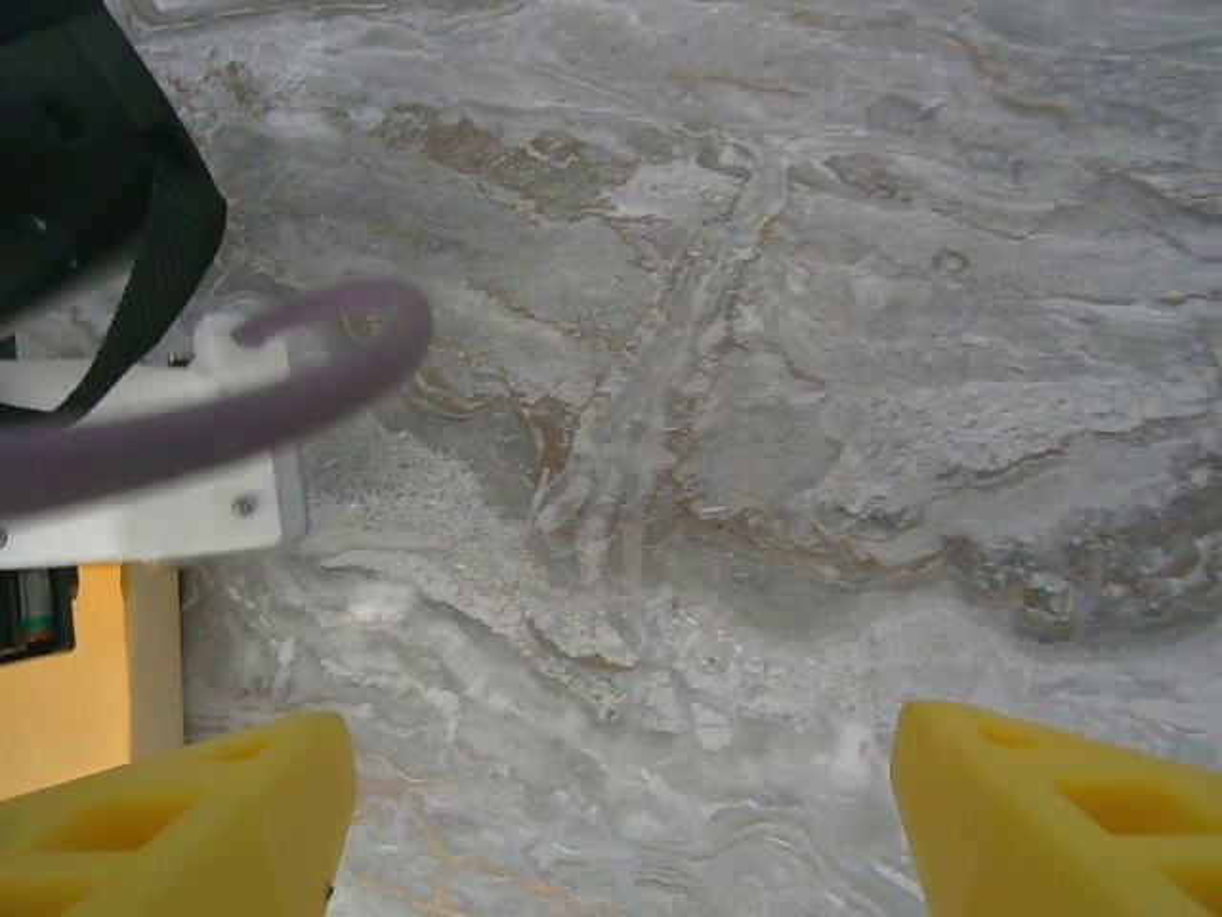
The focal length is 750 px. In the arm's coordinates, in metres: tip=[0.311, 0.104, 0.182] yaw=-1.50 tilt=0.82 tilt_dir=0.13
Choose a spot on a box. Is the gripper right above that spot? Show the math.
Box: at (58, 690)
Spot straight below the gripper: (652, 748)
Gap right in the image ≈ -0.187 m
Gap up in the image ≈ 0.019 m
Image right, in the arm's axes = (cos(yaw), sin(yaw)) = (cos(-1.50), sin(-1.50)) = (0.071, -0.997)
Image up, in the arm's axes = (-sin(yaw), cos(yaw)) = (0.997, 0.071)
Move = gap right × image right + gap up × image up = -0.187 × (0.071, -0.997) + 0.019 × (0.997, 0.071) = (0.006, 0.188) m
Goal = tip + move = (0.311, 0.104) + (0.006, 0.188) = (0.317, 0.292) m
Length of the move = √(0.006² + 0.188²) = 0.188 m
Lined up (within 0.02 m)? 0.188 ≥ 0.02, so no
